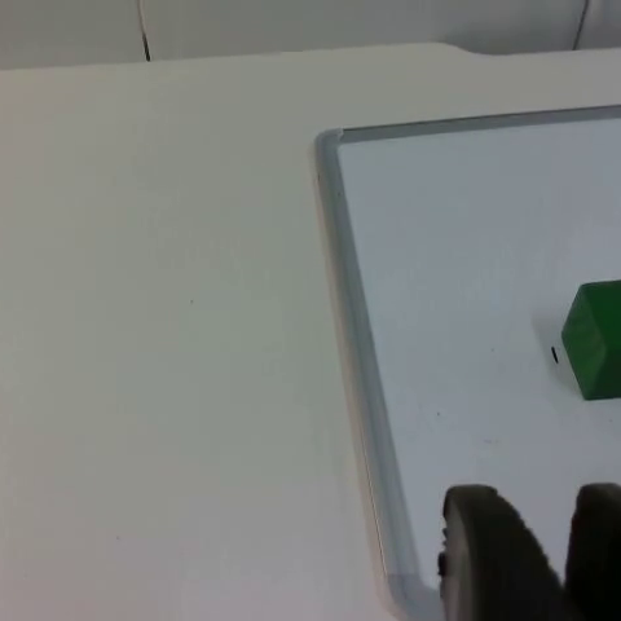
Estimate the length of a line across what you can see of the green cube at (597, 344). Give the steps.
Actual size ≈ 6.6 cm
Edge pixels: (597, 282), (597, 399)
Apparent size = 399 − 282 = 117 px
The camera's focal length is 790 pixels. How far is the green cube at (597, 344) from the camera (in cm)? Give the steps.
Distance = focal length × actual size / apparent size = 790 × 6.6 / 117 = 44.6 cm
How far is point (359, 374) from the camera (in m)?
0.488
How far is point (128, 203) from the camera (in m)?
0.603
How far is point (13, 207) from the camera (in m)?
0.610
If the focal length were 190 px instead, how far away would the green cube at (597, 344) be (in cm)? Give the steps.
Distance = focal length × actual size / apparent size = 190 × 6.6 / 117 = 10.7 cm
